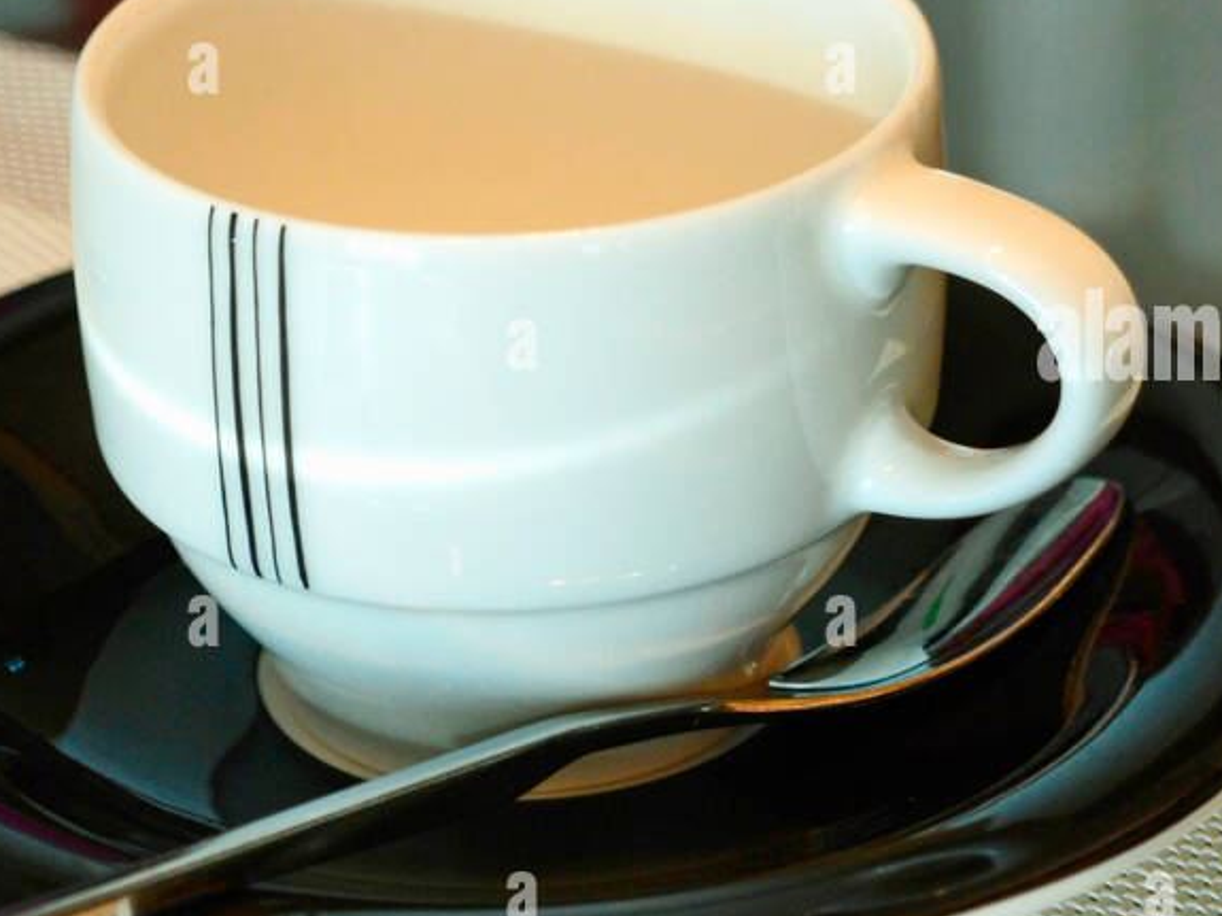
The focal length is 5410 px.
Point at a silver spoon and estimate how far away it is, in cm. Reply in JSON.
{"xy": [530, 755], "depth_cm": 50.2}
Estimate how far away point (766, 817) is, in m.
0.498
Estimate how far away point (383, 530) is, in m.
0.496
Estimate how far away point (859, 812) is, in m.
0.496
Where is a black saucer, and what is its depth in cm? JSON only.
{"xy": [772, 855], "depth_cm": 49.0}
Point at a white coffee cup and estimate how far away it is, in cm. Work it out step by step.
Pixel: (632, 326)
Edges: (98, 423), (1082, 236)
Span in the image = √((1082 - 98)² + (423 - 236)²) = 1002 px
True span ≈ 9.3 cm
Depth = focal length × true span / span in the image = 5410 × 9.3 / 1002 = 50.2 cm
